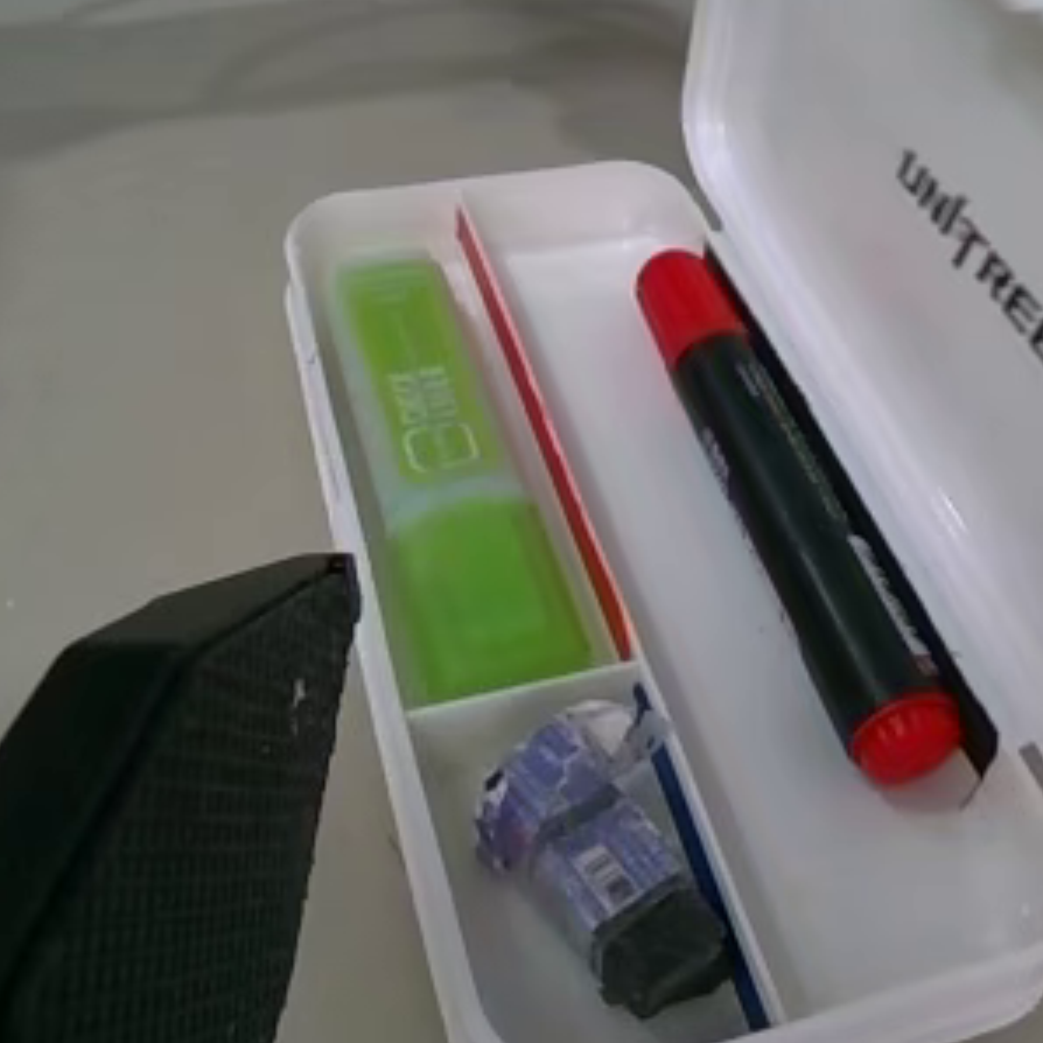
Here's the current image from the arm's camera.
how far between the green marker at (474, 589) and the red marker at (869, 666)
About 6.6 cm, straight-line.

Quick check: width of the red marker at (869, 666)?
Best guess: 1.7 cm.

